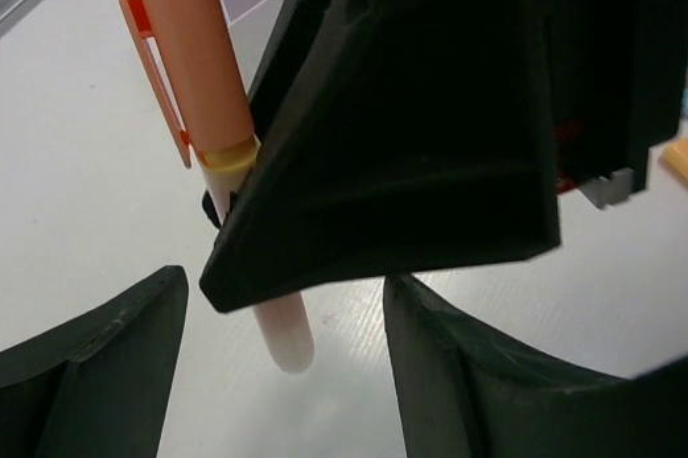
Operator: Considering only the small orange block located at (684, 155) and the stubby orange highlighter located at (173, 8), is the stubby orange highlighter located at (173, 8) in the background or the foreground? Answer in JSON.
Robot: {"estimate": "the foreground"}
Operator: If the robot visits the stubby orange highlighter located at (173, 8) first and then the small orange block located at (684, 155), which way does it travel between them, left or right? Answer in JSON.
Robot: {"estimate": "right"}
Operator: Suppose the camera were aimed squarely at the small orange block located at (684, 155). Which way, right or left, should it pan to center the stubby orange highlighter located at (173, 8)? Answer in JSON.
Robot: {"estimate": "left"}
